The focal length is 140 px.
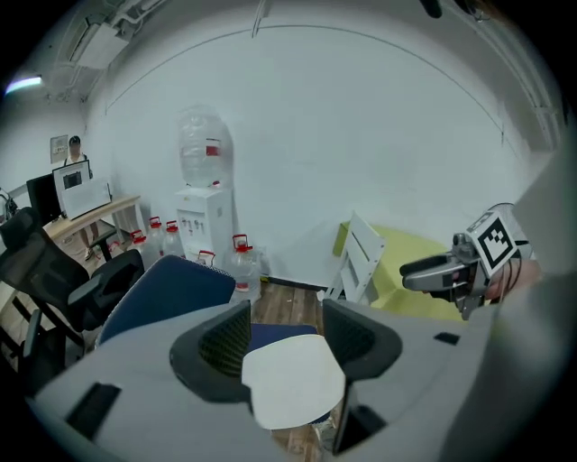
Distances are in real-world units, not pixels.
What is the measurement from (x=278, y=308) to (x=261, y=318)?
0.561ft

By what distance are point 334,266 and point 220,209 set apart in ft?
3.34

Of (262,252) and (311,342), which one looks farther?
(262,252)

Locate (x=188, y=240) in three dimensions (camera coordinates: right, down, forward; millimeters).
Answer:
(-739, 62, 879)

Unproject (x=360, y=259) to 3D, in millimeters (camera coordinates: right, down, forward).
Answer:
(343, 131, 602)

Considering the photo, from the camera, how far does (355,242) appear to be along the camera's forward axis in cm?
69.0

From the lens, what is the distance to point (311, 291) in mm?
1283

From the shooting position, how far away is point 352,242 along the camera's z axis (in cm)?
73.3

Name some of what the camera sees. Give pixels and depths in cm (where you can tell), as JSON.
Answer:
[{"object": "cushion", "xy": [293, 383]}, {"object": "white dispenser", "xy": [203, 221], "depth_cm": 77.8}]

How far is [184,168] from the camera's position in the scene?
26.51 inches

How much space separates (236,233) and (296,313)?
853 millimetres

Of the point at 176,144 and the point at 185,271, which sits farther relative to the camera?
the point at 176,144

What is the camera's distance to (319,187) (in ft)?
2.89

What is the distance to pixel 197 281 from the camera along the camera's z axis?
0.34 m

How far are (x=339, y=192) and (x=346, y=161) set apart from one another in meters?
0.21

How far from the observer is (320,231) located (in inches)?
39.89

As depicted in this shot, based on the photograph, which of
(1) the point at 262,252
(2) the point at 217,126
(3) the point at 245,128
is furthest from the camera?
(1) the point at 262,252

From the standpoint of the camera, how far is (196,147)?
62.8 cm
